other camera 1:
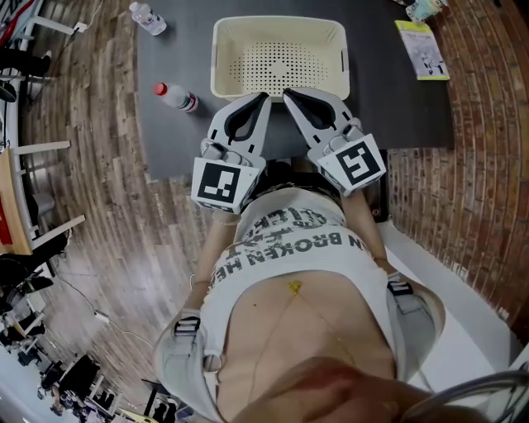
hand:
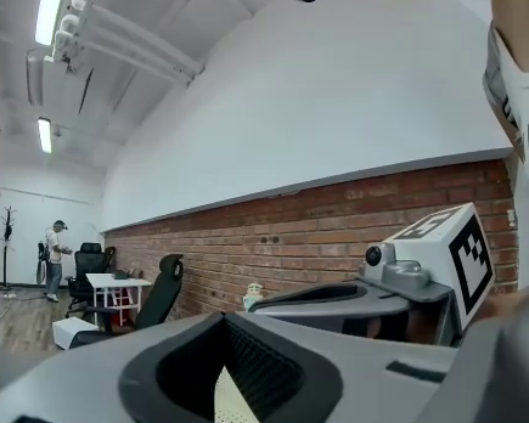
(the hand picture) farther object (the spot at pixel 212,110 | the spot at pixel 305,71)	the spot at pixel 212,110
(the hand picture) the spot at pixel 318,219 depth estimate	88 centimetres
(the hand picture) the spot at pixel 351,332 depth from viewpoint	10 centimetres
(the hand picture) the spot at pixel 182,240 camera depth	142 centimetres
